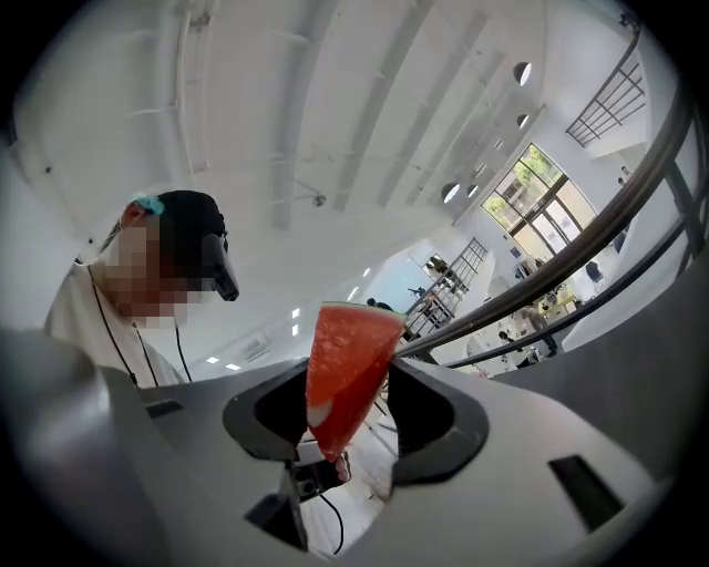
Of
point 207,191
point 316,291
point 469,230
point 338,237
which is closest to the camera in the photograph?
point 207,191

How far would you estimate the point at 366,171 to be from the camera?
3.125 m

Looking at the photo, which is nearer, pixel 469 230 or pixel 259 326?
pixel 259 326

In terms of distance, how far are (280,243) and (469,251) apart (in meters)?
5.951

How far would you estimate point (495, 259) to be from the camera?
5.391 metres

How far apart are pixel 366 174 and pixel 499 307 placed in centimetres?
358.7

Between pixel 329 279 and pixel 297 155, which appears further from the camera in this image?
pixel 329 279

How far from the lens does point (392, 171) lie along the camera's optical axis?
3.593m

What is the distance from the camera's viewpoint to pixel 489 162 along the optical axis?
12.549ft

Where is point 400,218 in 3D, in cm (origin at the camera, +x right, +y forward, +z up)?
(136.5, 469.1, 181.0)

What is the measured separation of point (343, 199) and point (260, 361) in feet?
23.598

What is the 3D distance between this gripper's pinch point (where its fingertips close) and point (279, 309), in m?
2.542

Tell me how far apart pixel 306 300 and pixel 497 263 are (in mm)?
7078

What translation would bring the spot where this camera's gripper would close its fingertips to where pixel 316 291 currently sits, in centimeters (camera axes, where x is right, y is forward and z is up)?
(-61.8, 262.4, -14.0)

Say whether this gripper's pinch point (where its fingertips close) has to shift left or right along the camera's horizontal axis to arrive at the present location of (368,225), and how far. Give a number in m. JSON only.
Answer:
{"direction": "right", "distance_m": 0.358}

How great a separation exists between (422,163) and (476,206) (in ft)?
11.778

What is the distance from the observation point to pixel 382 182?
146.55 inches

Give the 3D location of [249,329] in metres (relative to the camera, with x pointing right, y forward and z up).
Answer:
(-1.438, 2.055, -0.682)

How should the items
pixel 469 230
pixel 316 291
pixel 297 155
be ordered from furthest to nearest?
pixel 469 230 → pixel 316 291 → pixel 297 155

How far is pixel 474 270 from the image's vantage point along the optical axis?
15.522ft

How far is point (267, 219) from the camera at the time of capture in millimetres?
2496

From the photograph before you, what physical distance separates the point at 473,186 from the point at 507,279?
3.783 metres

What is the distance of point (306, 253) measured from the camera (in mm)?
2997

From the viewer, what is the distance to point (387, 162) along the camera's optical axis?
3238 mm

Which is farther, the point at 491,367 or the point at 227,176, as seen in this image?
the point at 491,367

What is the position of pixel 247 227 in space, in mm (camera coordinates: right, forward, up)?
(-1640, 2278, 811)

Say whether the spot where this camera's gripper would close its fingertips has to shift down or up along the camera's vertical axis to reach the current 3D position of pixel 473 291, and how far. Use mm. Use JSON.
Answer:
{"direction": "down", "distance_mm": 253}
